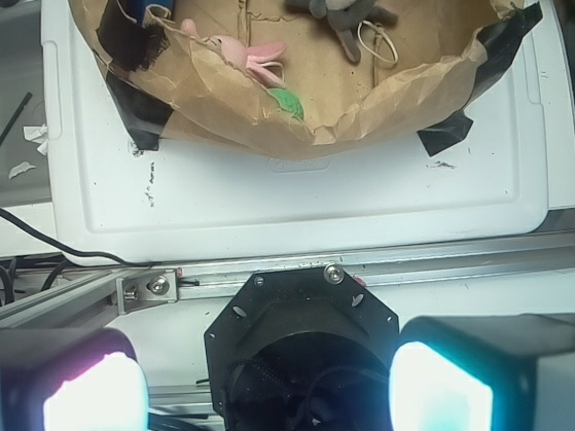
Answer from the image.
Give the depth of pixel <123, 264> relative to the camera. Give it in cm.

31.5 centimeters

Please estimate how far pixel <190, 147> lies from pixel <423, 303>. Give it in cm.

26.3 centimeters

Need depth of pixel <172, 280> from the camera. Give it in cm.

30.4 centimeters

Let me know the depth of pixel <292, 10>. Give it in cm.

29.2 centimeters

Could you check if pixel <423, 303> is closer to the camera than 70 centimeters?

yes

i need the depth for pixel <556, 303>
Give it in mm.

330 millimeters

